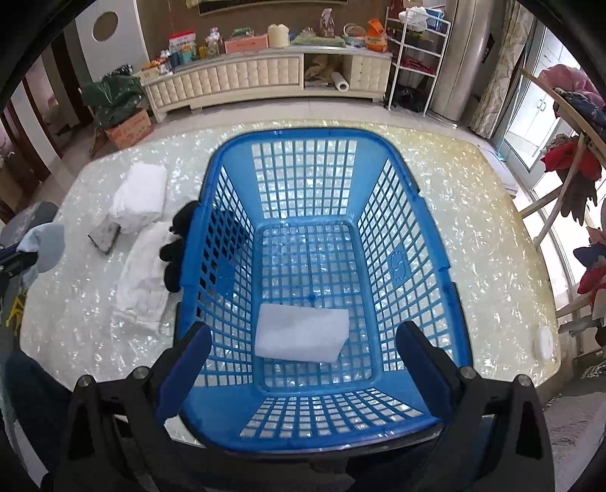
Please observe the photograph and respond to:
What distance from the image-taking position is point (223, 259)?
0.189 m

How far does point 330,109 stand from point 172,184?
129.1 cm

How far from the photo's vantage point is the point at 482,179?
1.238 feet

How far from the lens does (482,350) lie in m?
0.222

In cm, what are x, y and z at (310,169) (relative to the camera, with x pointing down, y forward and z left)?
(-9.7, 24.3, -0.7)

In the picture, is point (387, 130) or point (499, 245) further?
point (387, 130)

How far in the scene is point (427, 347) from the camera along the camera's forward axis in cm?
7.9

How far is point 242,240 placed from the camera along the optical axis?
248 millimetres

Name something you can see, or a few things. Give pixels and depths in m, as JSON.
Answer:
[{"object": "basket", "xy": [428, 242], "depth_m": 0.148}]

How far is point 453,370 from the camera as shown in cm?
6.4

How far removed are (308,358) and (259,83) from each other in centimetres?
162.8

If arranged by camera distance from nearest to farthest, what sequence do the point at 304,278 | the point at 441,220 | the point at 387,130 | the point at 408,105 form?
the point at 304,278 < the point at 441,220 < the point at 387,130 < the point at 408,105

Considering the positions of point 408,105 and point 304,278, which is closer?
point 304,278

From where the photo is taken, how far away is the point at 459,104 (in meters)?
1.159

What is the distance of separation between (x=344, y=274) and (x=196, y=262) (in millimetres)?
176

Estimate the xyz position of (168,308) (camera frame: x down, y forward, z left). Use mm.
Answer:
(65, 257, 175)

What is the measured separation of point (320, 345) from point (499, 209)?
0.440m

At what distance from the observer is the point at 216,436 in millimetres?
93
